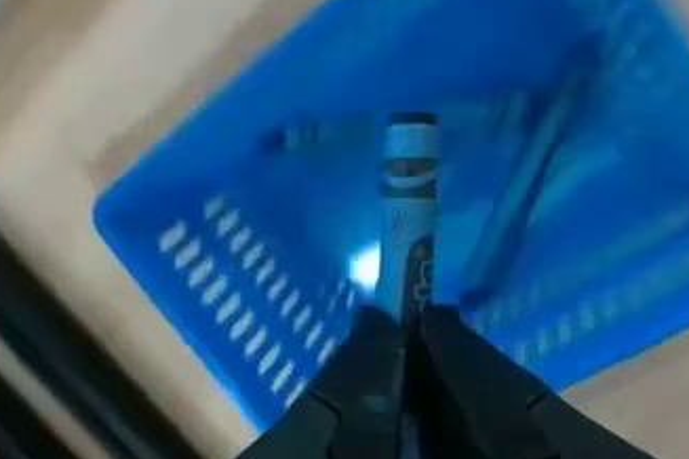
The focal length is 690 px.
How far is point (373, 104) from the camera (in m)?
0.221
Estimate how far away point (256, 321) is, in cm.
22.2
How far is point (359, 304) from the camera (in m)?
0.247
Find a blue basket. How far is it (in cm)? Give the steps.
Position in the image: (666, 232)
Opposite edges: (211, 369), (688, 37)
Apparent size = √((688 − 211)² + (369 − 37)²) = 581 px
True size ≈ 15.3 cm
Distance = focal length × true size / apparent size = 690 × 15.3 / 581 = 18.2 cm
